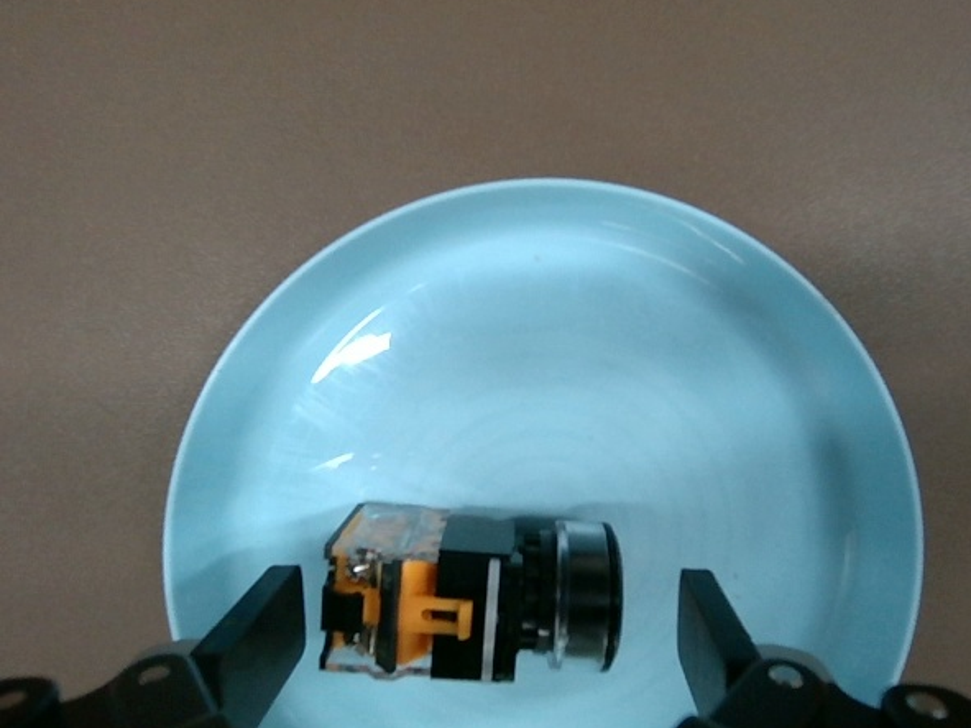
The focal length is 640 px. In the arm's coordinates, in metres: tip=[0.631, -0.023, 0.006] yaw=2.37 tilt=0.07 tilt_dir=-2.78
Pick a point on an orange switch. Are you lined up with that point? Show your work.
Orange switch: pixel (477, 620)
Going straight down, the gripper lands at: (491, 604)
Error right in the picture ≈ -0.002 m
Error up in the picture ≈ 0.006 m, ignoring height (the point only appears below the landing spot because of the viewpoint)
Picture right, in the arm's axes = (cos(yaw), sin(yaw)) = (cos(2.37), sin(2.37)) = (-0.717, 0.697)
Picture up, in the arm's axes = (-sin(yaw), cos(yaw)) = (-0.697, -0.717)
Move = error right · picture right + error up · picture up = -0.002 · (-0.717, 0.697) + 0.006 · (-0.697, -0.717) = (-0.003, -0.006) m
Goal = tip + move = (0.631, -0.023) + (-0.003, -0.006) = (0.628, -0.029) m
Length of the move = √((-0.003)² + (-0.006)²) = 0.007 m
Lined up (within 0.02 m)? 0.007 < 0.02, so yes
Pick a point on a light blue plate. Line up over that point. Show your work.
Light blue plate: pixel (543, 373)
Going straight down, the gripper lands at: (491, 604)
Error right in the picture ≈ 0.015 m
Error up in the picture ≈ 0.059 m
Picture right, in the arm's axes = (cos(yaw), sin(yaw)) = (cos(2.37), sin(2.37)) = (-0.717, 0.697)
Picture up, in the arm's axes = (-sin(yaw), cos(yaw)) = (-0.697, -0.717)
Move = error right · picture right + error up · picture up = 0.015 · (-0.717, 0.697) + 0.059 · (-0.697, -0.717) = (-0.052, -0.032) m
Goal = tip + move = (0.631, -0.023) + (-0.052, -0.032) = (0.579, -0.055) m
Length of the move = √((-0.052)² + (-0.032)²) = 0.061 m
Lined up already (within 0.02 m)? 0.061 ≥ 0.02, so no
